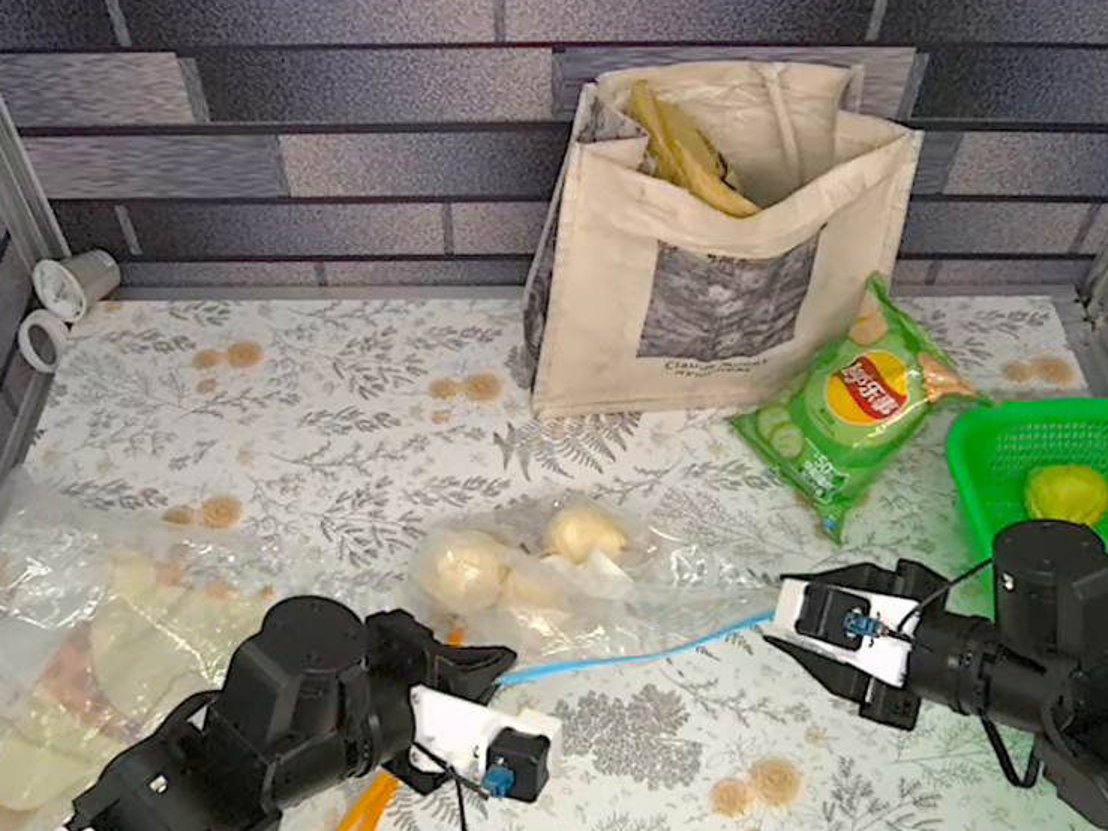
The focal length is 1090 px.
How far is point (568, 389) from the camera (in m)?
1.10
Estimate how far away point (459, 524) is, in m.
1.05
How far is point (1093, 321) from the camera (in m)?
1.26
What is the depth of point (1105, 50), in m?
1.05
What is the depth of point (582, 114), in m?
1.00
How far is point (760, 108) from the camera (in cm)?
105.1
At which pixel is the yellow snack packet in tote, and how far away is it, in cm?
(679, 147), 96.9 cm
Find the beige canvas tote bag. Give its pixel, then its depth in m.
(697, 236), 0.911 m
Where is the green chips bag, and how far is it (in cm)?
(826, 435), 101.4 cm
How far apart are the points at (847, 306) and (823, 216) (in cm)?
16.1
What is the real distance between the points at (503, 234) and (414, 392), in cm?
21.0
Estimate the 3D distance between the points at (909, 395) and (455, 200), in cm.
51.2
